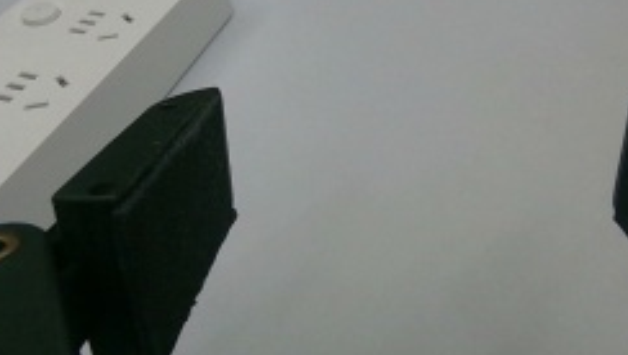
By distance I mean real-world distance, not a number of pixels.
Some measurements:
For the log: distance between the point at (243, 83) and the point at (37, 304)? A rough figure will do. Reply in plain English.
196 millimeters or so.
What's the distance to the point at (552, 88) from the camera position? A rough figure will do. Reply in plain English.
About 232 millimeters.
In the actual world, the point at (204, 309) is how far from the point at (552, 88)? A rough figure will do. Reply in plain English.
They're about 167 millimeters apart.
